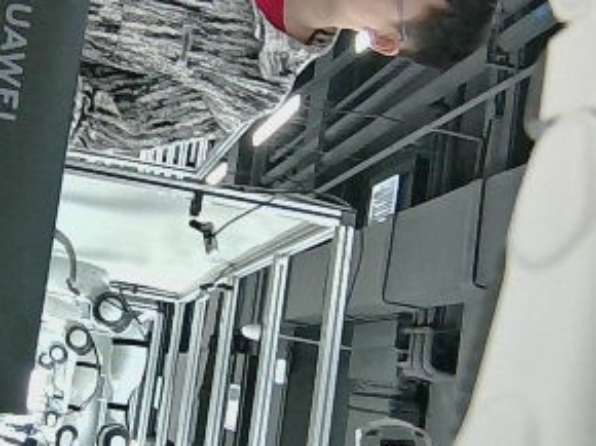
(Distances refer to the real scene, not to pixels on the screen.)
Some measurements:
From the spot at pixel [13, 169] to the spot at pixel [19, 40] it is 0.096 m.
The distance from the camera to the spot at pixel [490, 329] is 0.121 m.
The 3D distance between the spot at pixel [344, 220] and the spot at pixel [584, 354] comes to 2.249 m.
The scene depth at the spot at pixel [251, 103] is 1.686 m.
